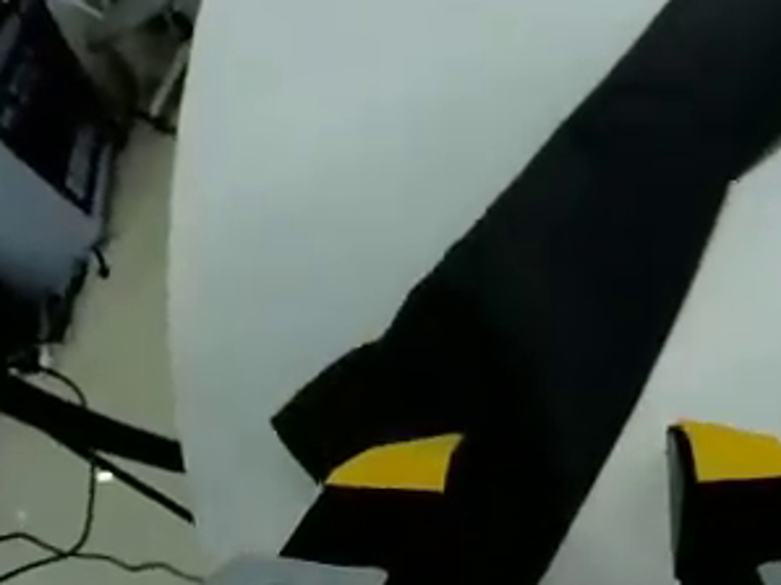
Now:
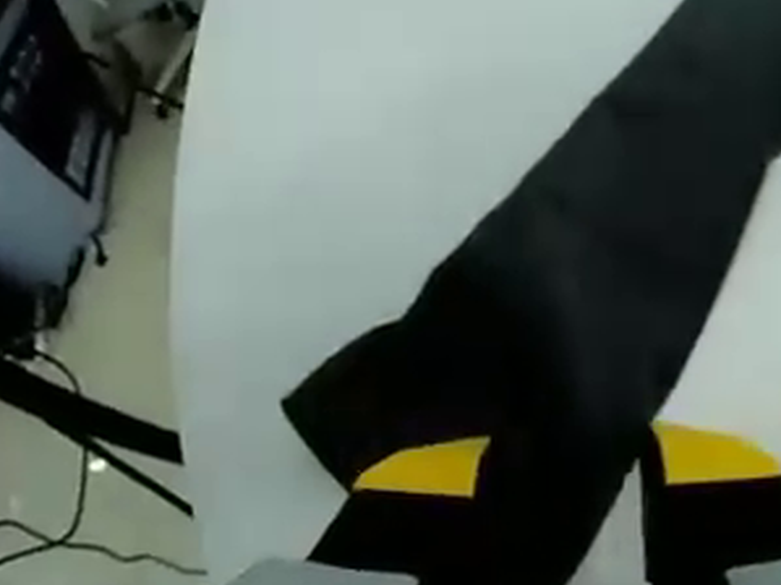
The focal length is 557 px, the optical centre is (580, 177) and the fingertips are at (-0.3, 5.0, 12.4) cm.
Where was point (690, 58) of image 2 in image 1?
[659, 79]
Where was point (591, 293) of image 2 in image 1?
[557, 311]
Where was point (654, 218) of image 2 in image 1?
[618, 236]
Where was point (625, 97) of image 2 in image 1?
[591, 122]
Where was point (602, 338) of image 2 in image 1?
[568, 351]
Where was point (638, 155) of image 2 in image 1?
[603, 178]
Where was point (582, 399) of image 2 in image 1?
[549, 408]
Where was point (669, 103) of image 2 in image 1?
[637, 125]
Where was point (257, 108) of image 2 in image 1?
[245, 129]
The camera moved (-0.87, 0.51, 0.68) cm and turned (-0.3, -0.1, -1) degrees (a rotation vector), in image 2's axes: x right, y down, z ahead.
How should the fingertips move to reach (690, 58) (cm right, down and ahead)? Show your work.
Match in image 1: (659, 79)
Lens distortion: too large to triangulate
Estimated depth ≈ 18.4 cm
Right of the camera ≈ 3.8 cm
Down from the camera ≈ -4.1 cm
From the fingertips = (right, down, depth) − fingertips = (3.8, -4.1, 18.4) − (-0.3, 5.0, 12.4) = (4.1, -9.1, 6.0) cm
If I closed now, would that point be between the fingertips? no
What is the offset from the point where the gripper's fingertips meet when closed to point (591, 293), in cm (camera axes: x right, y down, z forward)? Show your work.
Match in image 1: (557, 311)
Lens distortion: small
Without the rotation = (557, 311) rotated by (0.3, 0.1, 1) degrees = (556, 307)
Disparity in x = 556 − 591 = -35 px
Pixels from centre = 556 − 580 = -24 px
Depth = (focal length × move right − pixels from centre × move ahead) / disparity = (557 × (-0.87) − (-24) × 0.68) / (-35) = (-484.59 − (-16.32)) / (-35) = -468.27 / (-35) = 13.4 cm
Right of the camera = (x − centre x) × depth / focal length = (591 − 580) × 13.4 / 557 = 0.3 cm
Down from the camera = (y − centre y) × depth / focal length = (293 − 177) × 13.4 / 557 = 2.8 cm
From the fingertips = (right, down, depth) − fingertips = (0.3, 2.8, 13.4) − (-0.3, 5.0, 12.4) = (0.6, -2.2, 1.0) cm
If I closed now, would that point be between the fingertips? no
